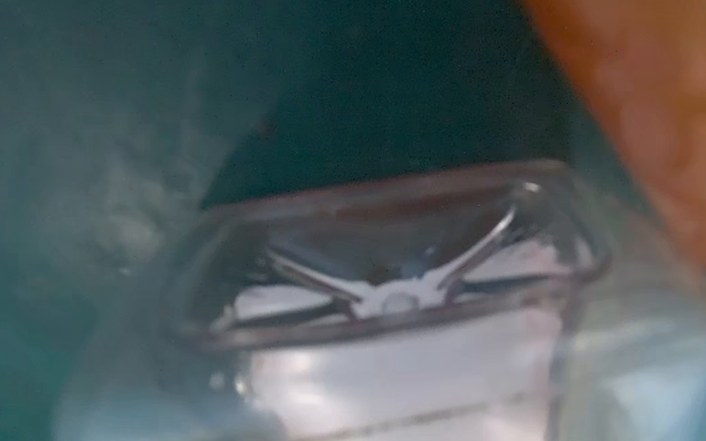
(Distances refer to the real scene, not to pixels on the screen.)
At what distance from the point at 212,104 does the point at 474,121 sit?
0.115ft

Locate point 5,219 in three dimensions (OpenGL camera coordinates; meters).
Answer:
(-0.046, -0.001, -0.075)

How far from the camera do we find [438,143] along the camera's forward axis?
0.07 meters

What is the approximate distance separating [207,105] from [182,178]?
1.1cm

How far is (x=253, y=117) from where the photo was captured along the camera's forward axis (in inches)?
2.67

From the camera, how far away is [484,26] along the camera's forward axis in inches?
2.48

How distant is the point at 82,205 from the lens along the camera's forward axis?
0.07m

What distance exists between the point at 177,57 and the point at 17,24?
1.6 cm

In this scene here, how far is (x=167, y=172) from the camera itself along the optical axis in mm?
71

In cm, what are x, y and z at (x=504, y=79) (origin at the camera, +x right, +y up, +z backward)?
(2.2, 1.9, -6.5)

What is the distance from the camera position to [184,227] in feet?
0.24

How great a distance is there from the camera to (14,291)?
0.08m

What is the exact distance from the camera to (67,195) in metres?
0.07

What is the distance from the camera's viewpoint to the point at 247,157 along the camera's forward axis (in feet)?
0.23

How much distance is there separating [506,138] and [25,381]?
3.44 inches

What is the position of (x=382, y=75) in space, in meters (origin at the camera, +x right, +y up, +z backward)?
(0.005, 0.018, -0.066)

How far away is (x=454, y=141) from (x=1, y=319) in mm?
74
